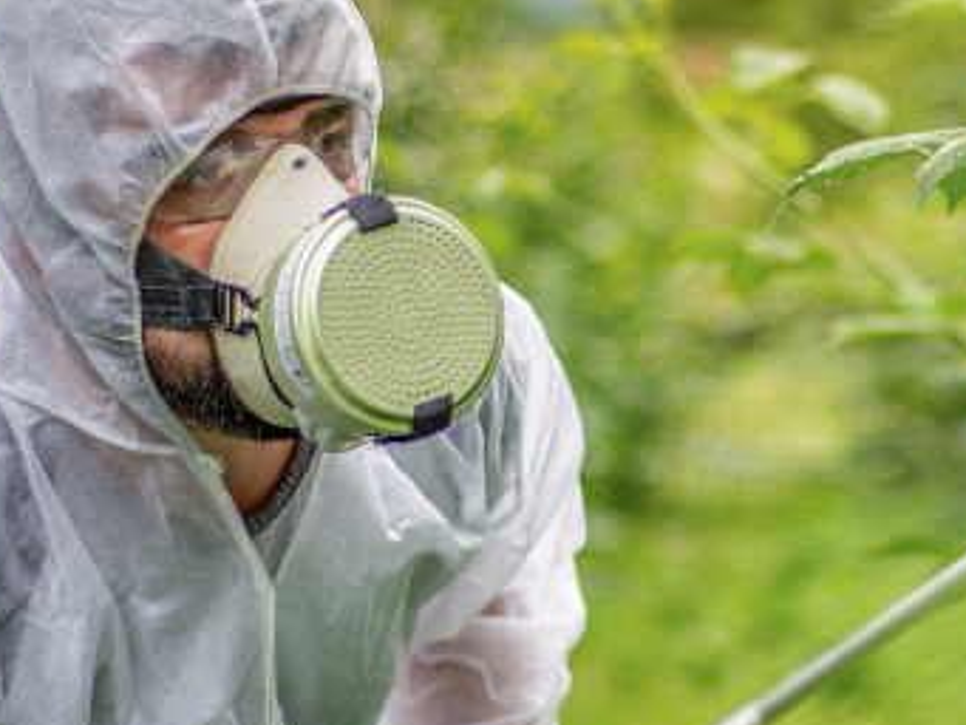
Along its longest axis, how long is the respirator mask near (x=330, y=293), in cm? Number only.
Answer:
16.6
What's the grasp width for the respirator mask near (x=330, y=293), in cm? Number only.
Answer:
11.6
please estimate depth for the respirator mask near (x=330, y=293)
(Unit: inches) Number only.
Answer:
49.8
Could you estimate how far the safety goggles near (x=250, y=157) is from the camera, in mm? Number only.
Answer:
1362
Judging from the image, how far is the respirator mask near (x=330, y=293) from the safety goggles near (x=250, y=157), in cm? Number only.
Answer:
13.0
